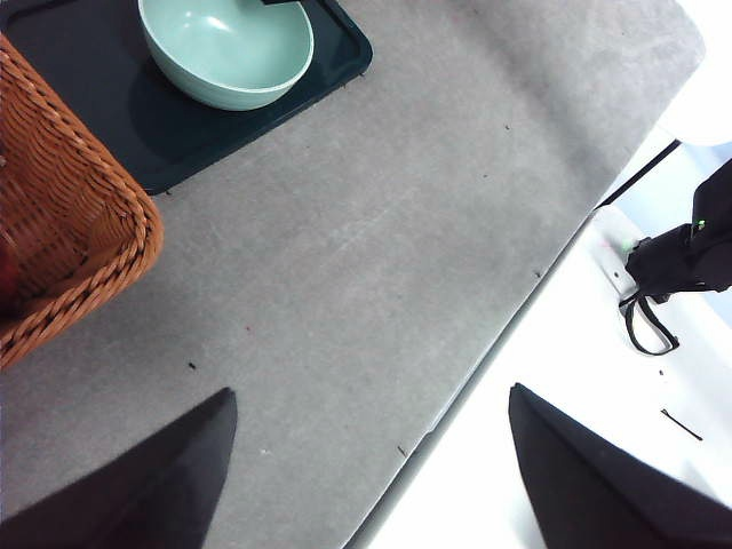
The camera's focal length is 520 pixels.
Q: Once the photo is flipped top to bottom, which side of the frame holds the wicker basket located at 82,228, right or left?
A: Left
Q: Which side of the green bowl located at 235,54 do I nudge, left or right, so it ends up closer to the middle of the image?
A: Left
